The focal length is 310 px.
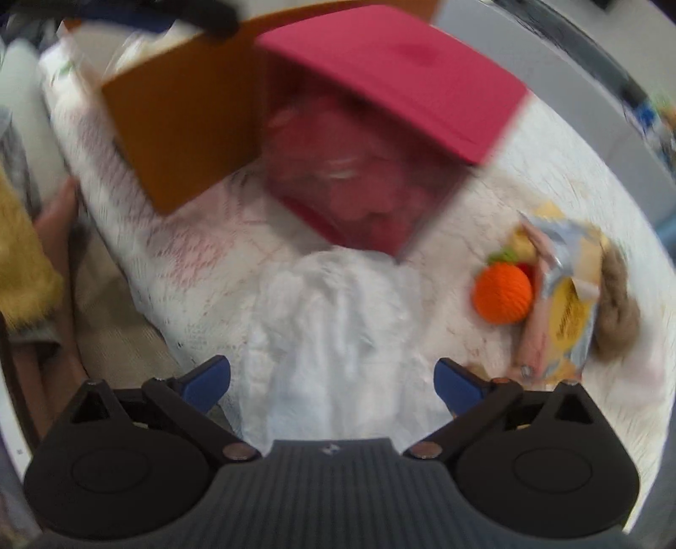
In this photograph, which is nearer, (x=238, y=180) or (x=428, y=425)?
(x=428, y=425)

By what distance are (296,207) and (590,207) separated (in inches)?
13.85

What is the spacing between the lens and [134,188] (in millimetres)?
199

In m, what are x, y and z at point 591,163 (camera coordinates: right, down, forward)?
(0.382, -0.180, 0.328)

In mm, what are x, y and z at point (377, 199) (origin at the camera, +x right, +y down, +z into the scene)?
(20, -40, 148)

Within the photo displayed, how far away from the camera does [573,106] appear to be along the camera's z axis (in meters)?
0.981

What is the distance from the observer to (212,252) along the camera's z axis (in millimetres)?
192

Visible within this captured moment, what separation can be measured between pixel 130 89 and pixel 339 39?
0.102 metres

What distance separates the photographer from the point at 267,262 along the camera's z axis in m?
0.193

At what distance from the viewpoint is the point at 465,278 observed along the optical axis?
0.210 m

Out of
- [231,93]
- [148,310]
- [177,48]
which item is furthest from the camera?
[148,310]

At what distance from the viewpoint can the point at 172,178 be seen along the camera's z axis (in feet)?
0.572

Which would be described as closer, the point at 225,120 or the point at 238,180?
the point at 225,120

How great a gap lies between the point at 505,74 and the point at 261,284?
0.190 m

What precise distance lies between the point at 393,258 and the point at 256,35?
15.2 cm

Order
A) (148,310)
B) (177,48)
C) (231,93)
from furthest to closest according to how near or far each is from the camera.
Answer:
(148,310)
(231,93)
(177,48)

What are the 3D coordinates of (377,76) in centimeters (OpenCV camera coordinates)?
(1.6, -8.0, 10.2)

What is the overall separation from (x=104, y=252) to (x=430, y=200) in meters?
0.267

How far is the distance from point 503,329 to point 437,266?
66 millimetres

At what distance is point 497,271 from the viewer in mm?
182

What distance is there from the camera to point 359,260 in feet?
0.530

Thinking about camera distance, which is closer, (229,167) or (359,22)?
(359,22)

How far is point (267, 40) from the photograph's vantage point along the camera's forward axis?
105 millimetres
